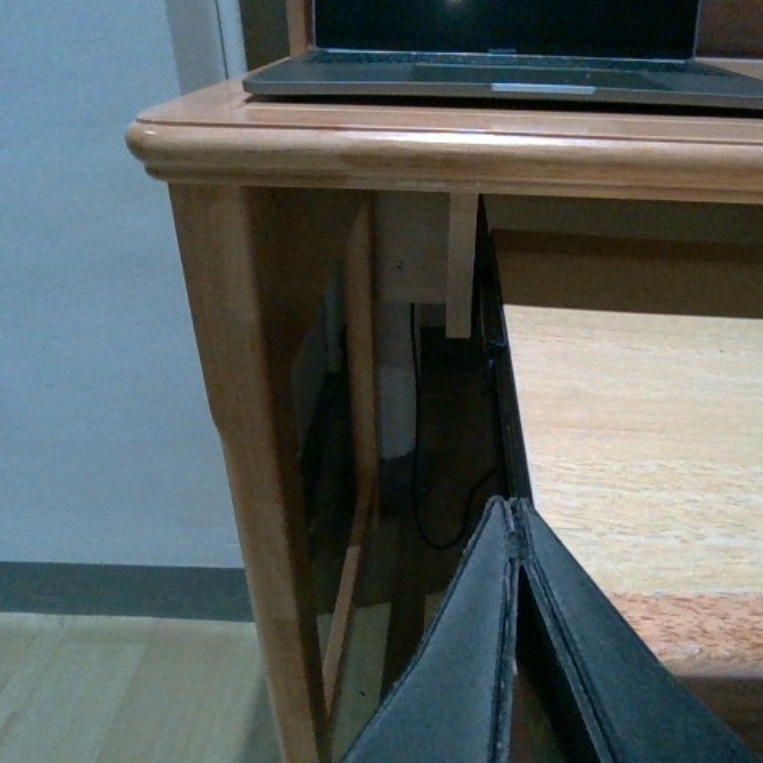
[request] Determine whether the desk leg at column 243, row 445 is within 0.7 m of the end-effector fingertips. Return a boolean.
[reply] true
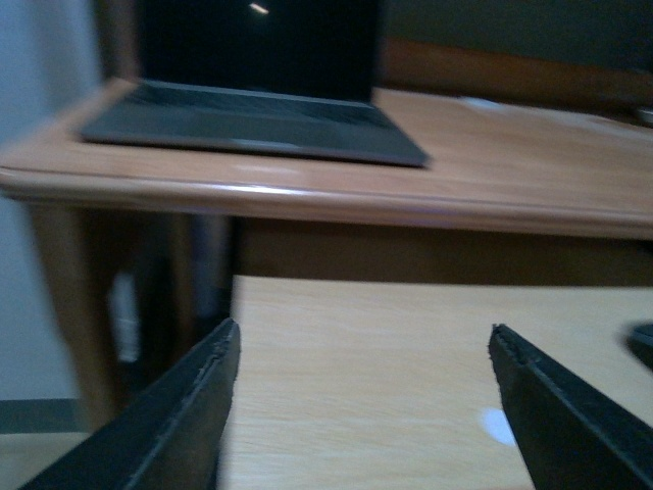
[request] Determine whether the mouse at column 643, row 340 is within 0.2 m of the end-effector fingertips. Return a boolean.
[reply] false
